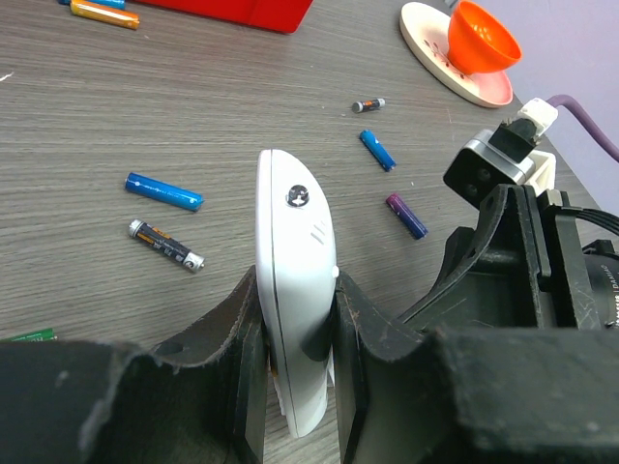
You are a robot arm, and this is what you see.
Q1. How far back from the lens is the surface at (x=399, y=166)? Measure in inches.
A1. 13.9 inches

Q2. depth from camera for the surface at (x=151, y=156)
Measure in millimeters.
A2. 232 millimeters

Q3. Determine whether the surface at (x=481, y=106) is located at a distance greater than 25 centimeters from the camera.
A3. Yes

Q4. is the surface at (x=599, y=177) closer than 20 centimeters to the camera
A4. No

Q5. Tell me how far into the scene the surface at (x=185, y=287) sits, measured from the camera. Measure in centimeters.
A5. 20.1 centimeters

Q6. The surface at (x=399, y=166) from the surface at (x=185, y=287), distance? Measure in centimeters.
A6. 23.2 centimeters

